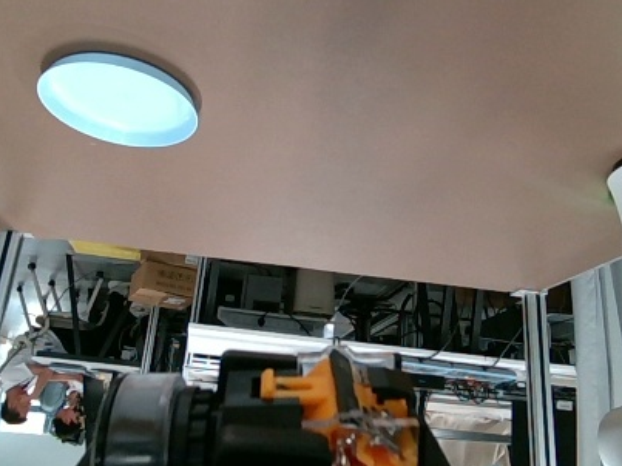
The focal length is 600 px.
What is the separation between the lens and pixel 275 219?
1061 millimetres

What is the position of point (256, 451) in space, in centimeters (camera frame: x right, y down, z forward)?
(-1.1, 4.2, 11.6)

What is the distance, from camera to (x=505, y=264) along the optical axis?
3.921ft

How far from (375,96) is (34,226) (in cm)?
83.9

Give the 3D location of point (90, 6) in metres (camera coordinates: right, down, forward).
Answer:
(-0.211, -0.216, 0.563)

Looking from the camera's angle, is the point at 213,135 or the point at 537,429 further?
the point at 537,429

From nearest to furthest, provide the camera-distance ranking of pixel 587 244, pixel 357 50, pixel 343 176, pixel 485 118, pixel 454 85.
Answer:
pixel 357 50 → pixel 454 85 → pixel 485 118 → pixel 343 176 → pixel 587 244

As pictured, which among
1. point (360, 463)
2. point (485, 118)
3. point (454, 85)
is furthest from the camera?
point (485, 118)

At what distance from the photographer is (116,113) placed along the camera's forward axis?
0.748m

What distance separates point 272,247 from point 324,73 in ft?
2.001

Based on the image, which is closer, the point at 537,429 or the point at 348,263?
the point at 348,263

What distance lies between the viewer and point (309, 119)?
0.728m

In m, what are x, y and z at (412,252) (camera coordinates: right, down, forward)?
(0.198, 0.037, 1.166)

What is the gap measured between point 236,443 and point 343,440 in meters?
0.023

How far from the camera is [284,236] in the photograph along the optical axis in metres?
1.137

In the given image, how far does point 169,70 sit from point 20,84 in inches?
7.67

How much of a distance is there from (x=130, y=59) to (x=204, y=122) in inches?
5.49

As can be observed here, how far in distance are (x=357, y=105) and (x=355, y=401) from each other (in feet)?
1.936

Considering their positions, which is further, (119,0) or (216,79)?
(216,79)

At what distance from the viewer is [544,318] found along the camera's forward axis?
56.49 inches

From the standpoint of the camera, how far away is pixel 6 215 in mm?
1155

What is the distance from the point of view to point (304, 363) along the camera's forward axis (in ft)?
0.479

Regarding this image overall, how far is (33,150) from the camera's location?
2.859ft
